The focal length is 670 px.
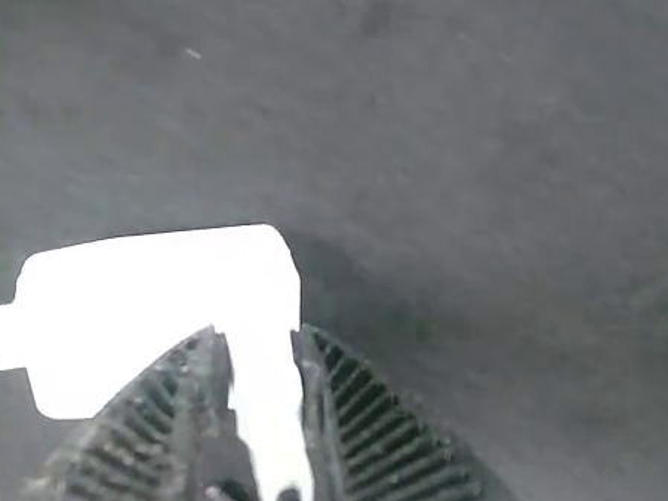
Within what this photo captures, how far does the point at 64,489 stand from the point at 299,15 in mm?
73

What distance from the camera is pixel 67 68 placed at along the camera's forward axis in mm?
106

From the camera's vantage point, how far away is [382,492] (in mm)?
88

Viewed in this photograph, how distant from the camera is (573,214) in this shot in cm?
11.6

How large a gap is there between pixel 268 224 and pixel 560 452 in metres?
0.080

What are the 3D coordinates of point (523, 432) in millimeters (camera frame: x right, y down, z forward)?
(39, 38, 141)

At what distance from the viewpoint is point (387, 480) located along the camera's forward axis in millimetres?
90

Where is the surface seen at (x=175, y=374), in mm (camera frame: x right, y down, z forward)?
(-26, 20, 110)

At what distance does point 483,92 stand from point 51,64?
0.068 metres

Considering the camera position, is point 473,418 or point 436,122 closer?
point 436,122

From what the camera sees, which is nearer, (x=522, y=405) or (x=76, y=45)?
(x=76, y=45)

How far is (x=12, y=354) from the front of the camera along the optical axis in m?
0.127

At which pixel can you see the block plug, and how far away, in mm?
(145, 312), 128 mm

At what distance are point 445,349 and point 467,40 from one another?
0.058m

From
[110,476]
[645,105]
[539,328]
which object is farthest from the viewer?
[539,328]

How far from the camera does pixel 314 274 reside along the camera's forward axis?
0.123 metres

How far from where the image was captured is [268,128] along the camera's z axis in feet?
0.360

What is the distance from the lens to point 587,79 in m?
0.105
